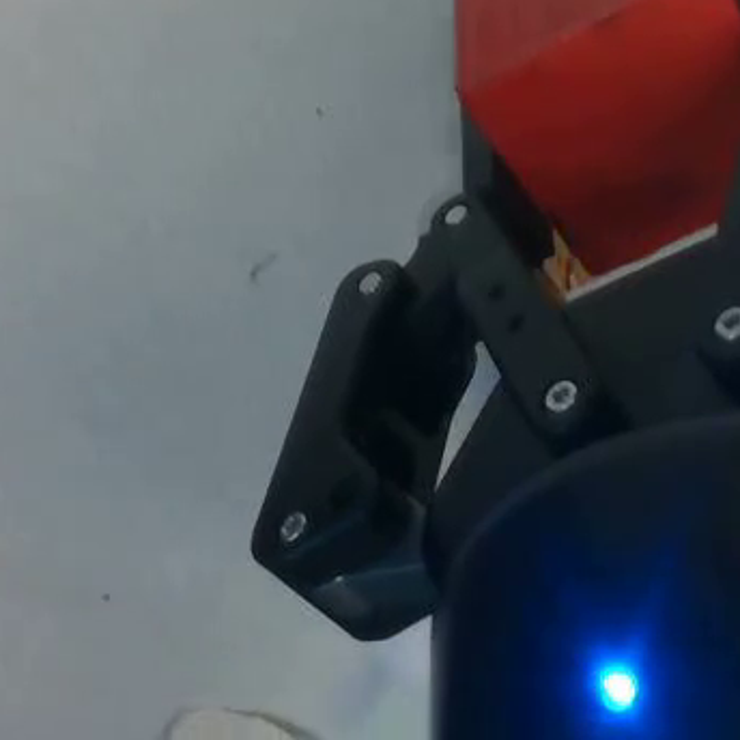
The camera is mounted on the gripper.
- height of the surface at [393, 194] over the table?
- 0 mm.
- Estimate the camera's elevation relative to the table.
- 364 mm.
